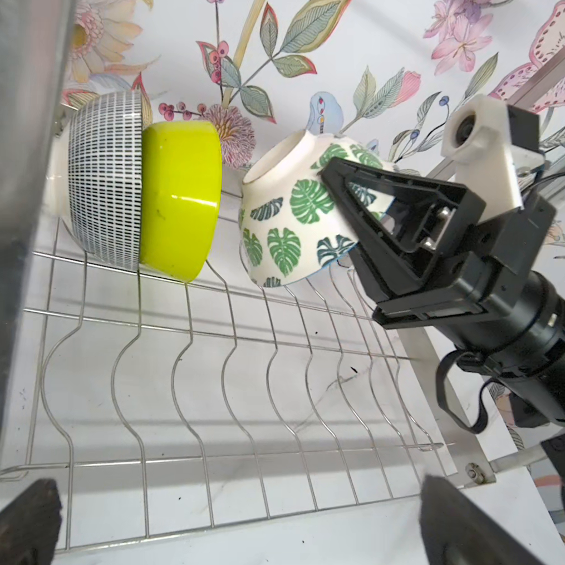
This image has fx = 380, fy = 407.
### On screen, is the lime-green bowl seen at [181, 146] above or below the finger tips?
above

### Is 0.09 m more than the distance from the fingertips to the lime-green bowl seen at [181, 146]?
no

